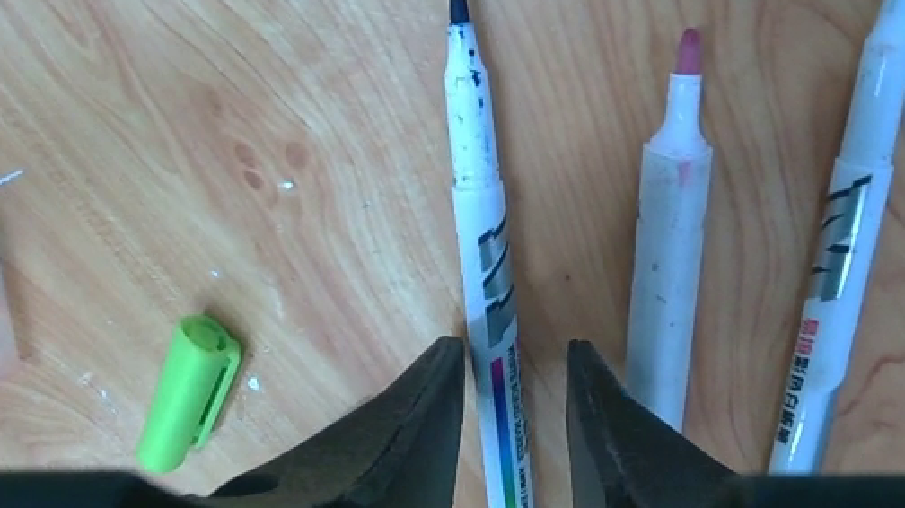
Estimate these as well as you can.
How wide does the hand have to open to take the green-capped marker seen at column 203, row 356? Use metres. 0.014 metres.
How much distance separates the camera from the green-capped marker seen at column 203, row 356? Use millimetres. 150 millimetres.
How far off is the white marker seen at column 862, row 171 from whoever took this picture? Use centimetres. 12.2 centimetres.
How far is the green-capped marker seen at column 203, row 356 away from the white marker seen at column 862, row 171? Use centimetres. 13.7 centimetres.
